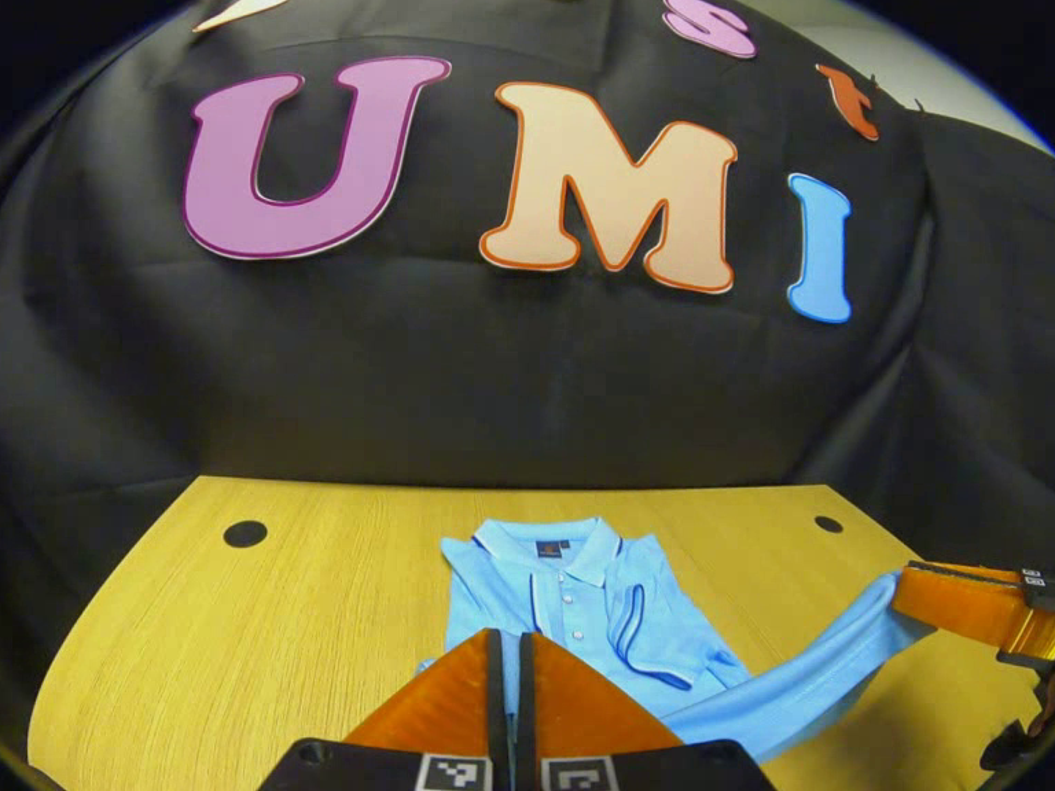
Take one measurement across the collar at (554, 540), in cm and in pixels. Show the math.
Real size ~ 15.6 cm
Opposite edges: (484, 523), (615, 556)
Size in the image = sqrt((615 - 484)**2 + (556 - 523)**2) = 135 px
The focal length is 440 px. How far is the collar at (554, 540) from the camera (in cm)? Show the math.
Distance from the camera = focal length * real size / size in the image = 440 * 15.6 / 135 = 50.8 cm
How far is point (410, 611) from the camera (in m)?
0.37
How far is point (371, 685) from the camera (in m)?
0.28
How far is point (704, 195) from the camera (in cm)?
41.0
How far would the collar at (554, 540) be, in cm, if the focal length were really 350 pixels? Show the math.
Distance from the camera = focal length * real size / size in the image = 350 * 15.6 / 135 = 40.4 cm
